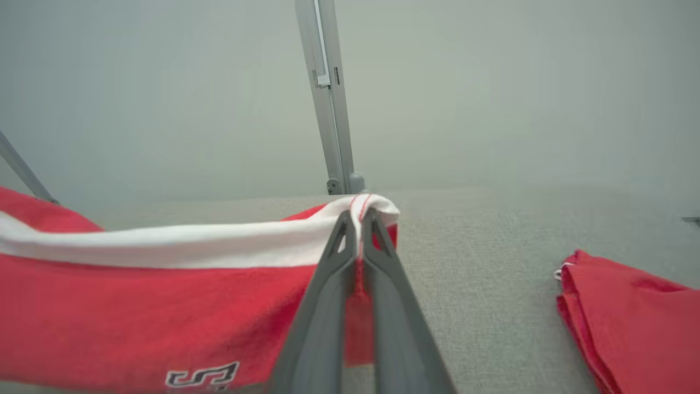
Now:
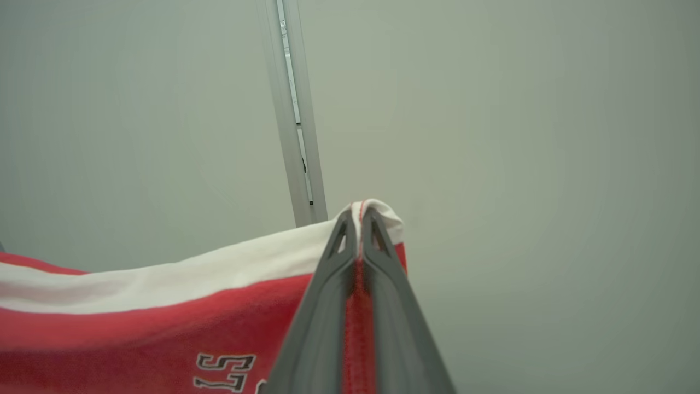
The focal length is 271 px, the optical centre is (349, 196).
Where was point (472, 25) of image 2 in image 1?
out of view
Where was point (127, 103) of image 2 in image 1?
out of view
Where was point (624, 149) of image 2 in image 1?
out of view
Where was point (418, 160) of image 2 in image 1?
out of view
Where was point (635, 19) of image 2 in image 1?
out of view
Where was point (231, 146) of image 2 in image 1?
out of view
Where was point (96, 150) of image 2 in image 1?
out of view
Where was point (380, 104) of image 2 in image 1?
out of view
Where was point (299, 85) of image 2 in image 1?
out of view
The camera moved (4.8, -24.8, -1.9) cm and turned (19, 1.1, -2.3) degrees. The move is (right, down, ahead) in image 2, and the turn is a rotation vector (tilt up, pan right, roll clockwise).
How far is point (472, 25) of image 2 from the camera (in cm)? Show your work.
Same point in image 1: out of view, so can't triangulate
Depth ~ 41.6 cm
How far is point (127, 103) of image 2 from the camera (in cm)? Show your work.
Same point in image 1: out of view, so can't triangulate
Depth ~ 52.7 cm
